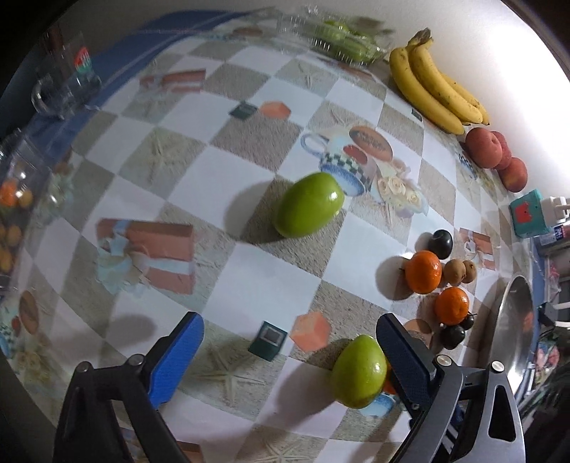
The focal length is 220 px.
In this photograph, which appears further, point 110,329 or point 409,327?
point 409,327

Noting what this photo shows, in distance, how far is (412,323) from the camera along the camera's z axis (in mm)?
167

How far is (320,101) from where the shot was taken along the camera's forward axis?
19.8cm

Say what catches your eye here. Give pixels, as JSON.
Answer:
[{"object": "clear fruit box", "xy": [14, 213]}, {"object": "glass mug", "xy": [62, 89]}]

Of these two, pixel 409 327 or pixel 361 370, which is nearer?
pixel 361 370

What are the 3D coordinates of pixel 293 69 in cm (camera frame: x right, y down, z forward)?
(0.6, -22.5, 20.2)

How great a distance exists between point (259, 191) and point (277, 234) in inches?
1.46

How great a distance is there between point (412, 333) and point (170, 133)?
0.944 ft

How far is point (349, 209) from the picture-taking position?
177 mm

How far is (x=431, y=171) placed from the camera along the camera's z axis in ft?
0.691

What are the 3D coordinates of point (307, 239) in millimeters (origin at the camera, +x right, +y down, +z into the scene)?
(15, -9, 164)

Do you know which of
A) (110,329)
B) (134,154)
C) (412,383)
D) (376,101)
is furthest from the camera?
(376,101)

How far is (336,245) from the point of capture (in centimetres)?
16.7

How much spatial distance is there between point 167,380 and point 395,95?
39.1 cm

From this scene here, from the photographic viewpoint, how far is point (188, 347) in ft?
0.296

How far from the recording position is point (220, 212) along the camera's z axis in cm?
15.5

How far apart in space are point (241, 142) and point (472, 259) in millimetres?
292

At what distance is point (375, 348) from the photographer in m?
0.129
